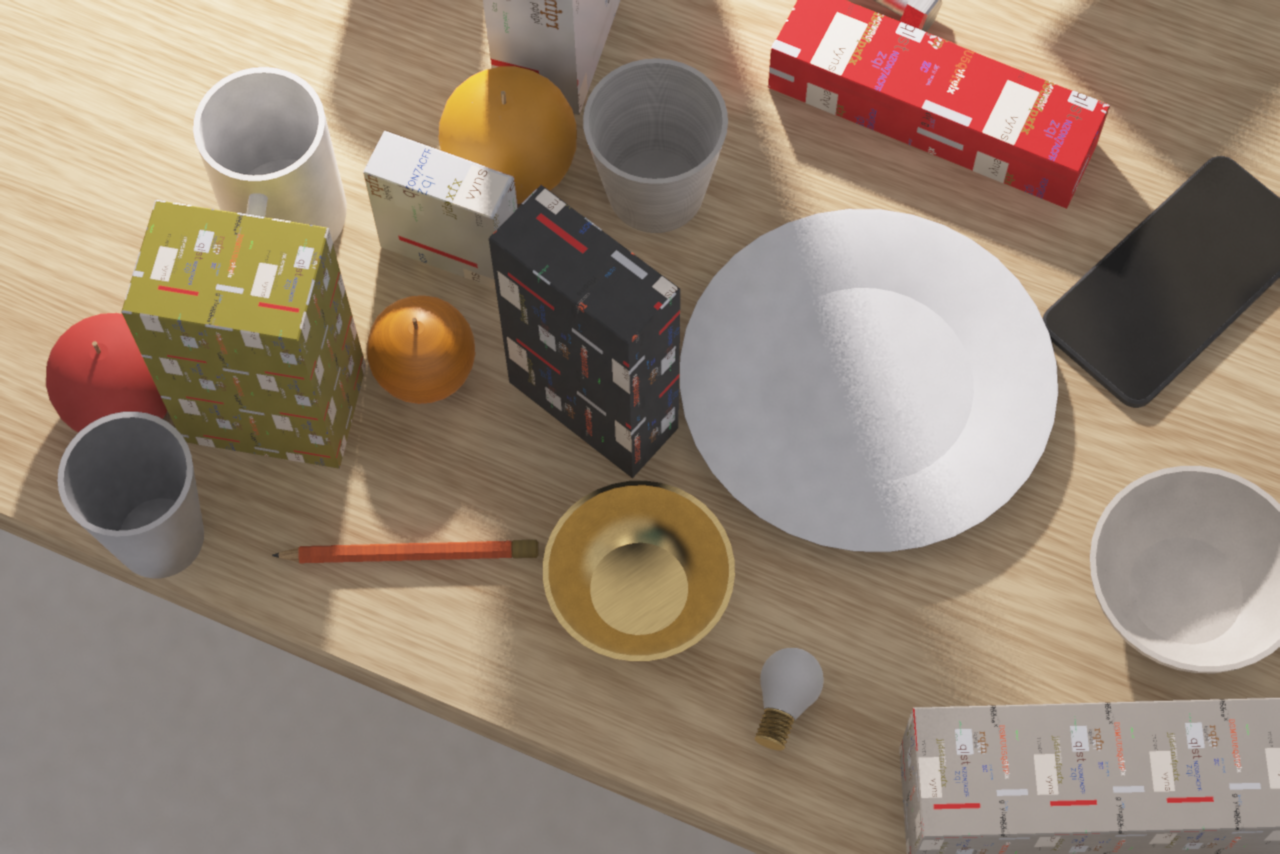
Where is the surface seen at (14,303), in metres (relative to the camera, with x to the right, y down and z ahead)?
(-0.356, -0.070, 1.344)

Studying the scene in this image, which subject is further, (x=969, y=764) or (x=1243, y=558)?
(x=1243, y=558)

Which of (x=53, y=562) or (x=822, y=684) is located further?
(x=53, y=562)

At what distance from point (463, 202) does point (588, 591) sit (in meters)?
0.220

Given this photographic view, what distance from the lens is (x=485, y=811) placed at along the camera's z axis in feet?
6.424

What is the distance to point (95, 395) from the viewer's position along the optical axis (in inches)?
49.45

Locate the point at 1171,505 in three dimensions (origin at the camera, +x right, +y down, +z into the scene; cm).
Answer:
(28.6, 4.2, 127.0)

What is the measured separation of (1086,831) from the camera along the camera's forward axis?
1141 millimetres

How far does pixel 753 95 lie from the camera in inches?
54.91

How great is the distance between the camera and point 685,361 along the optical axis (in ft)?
4.294

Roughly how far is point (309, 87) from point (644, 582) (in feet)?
1.066

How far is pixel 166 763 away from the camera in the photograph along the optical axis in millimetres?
1977

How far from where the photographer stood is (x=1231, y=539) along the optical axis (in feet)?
4.166

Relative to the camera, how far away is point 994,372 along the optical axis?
1.312m

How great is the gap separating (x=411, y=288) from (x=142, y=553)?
0.228m

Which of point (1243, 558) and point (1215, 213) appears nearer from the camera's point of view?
point (1243, 558)

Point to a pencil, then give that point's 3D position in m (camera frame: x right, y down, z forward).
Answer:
[412,551], at (-0.123, 0.067, 1.272)

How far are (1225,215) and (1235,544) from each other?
0.202 meters

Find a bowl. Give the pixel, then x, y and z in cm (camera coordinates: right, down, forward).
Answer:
[1191, 568], at (29.7, 7.6, 126.9)
